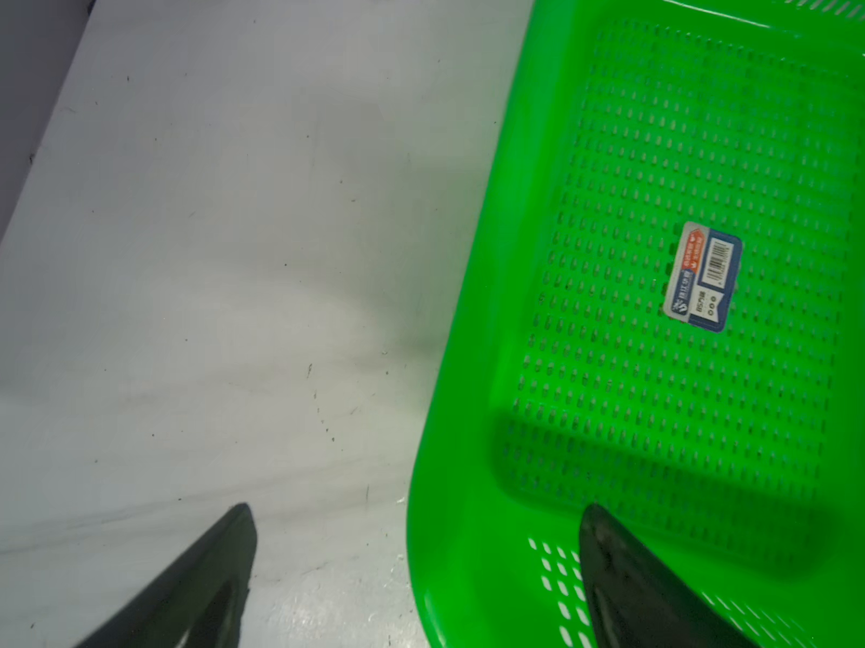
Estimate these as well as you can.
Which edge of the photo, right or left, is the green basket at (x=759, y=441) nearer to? right
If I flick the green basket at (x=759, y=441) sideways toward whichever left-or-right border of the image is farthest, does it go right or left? left
